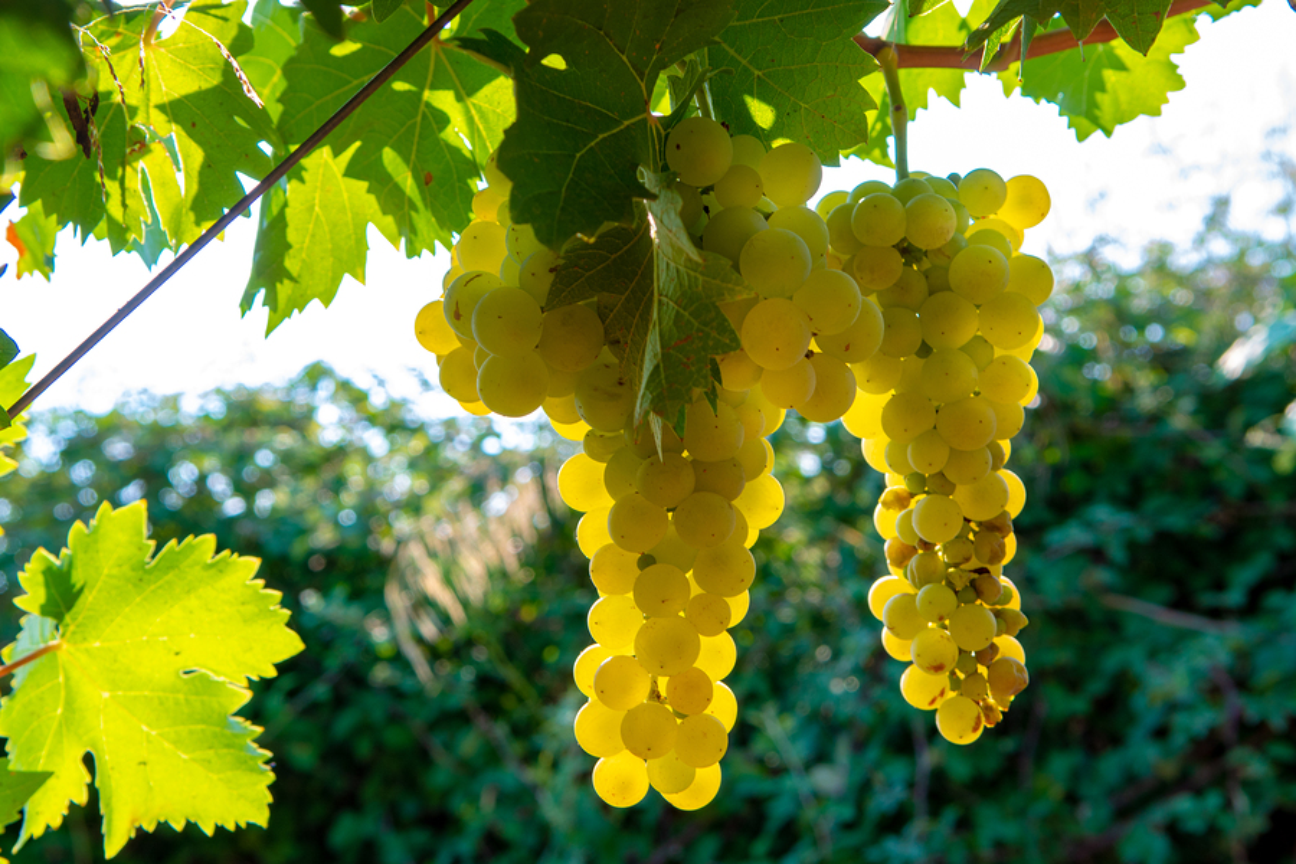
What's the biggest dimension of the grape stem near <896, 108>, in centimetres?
around 4.2 cm
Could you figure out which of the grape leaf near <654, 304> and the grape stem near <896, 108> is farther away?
the grape stem
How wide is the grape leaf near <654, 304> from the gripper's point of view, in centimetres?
around 6.0 cm
